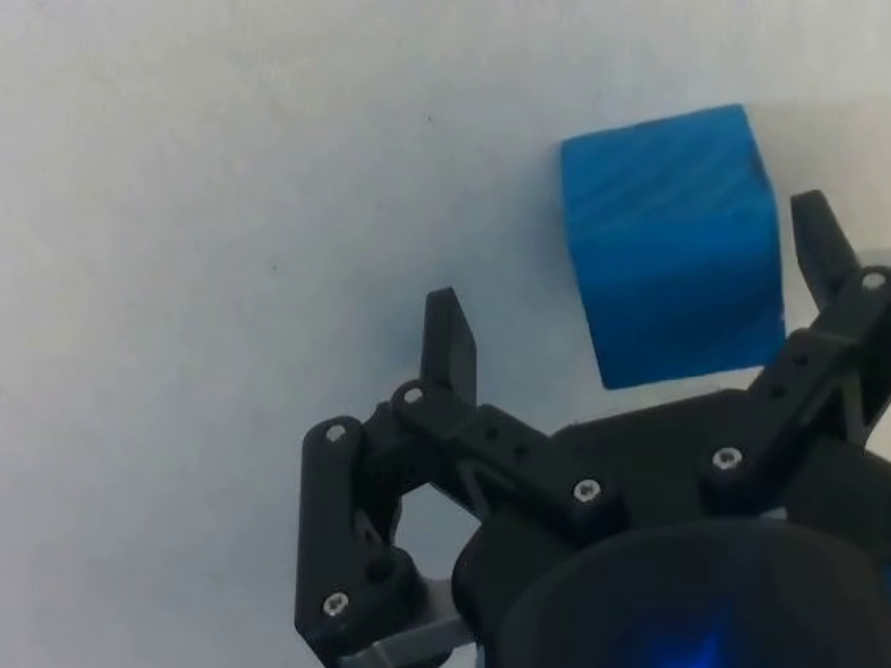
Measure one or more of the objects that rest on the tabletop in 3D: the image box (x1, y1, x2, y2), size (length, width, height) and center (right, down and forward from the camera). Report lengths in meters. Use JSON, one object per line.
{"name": "blue cube", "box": [562, 106, 785, 388], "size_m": [0.048, 0.047, 0.053], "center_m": [0.059, -0.024, 0.252]}

